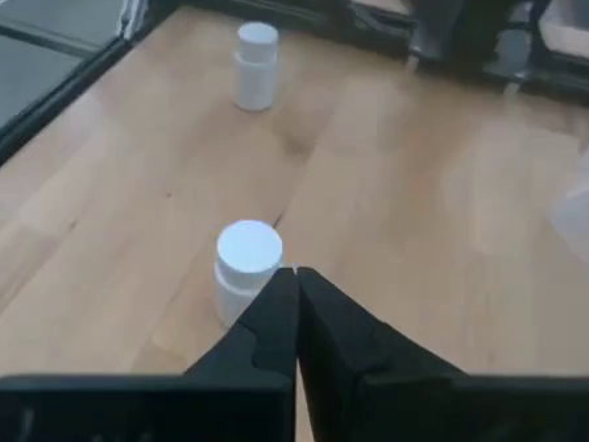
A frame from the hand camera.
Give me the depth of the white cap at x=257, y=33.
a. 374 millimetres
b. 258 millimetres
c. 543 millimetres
a
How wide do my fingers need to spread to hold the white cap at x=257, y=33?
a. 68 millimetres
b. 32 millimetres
b
